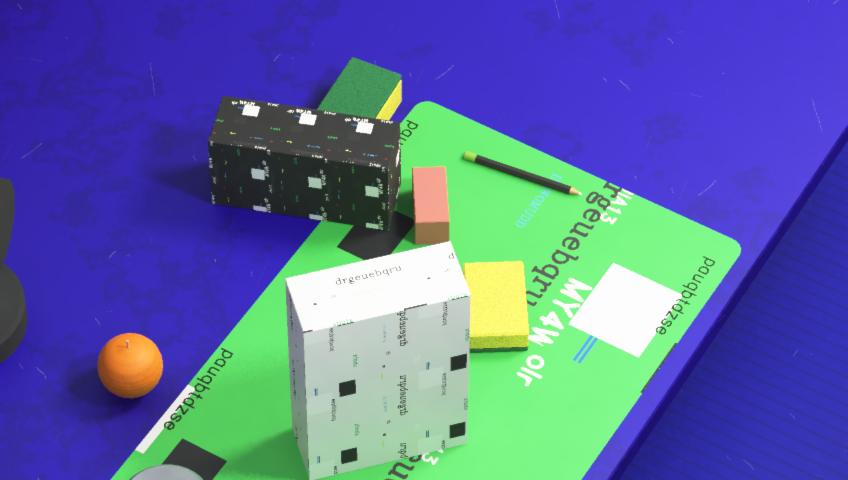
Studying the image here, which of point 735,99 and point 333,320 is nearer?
point 333,320

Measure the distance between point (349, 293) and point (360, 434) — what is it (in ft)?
0.57

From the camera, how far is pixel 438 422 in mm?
3070

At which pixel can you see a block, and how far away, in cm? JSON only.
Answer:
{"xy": [430, 205], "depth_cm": 324.7}

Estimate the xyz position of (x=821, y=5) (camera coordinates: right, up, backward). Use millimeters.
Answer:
(414, 244, -3467)

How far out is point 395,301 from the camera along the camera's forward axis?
115.34 inches

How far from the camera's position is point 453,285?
115.79 inches

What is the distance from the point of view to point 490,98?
11.103ft

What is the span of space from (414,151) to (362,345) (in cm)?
43.4

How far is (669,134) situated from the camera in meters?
3.35

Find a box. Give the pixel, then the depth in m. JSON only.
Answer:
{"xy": [305, 162], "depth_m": 3.216}

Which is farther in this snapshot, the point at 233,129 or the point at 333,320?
the point at 233,129

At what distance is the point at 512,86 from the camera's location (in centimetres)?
339.5

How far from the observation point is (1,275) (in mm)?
3192

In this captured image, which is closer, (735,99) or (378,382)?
(378,382)

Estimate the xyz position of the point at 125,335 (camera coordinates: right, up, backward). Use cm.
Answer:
(-28.0, -9.0, -312.5)

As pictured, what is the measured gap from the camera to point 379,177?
3.21 meters

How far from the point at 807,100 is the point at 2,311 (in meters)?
0.85

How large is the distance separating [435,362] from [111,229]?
0.44 meters
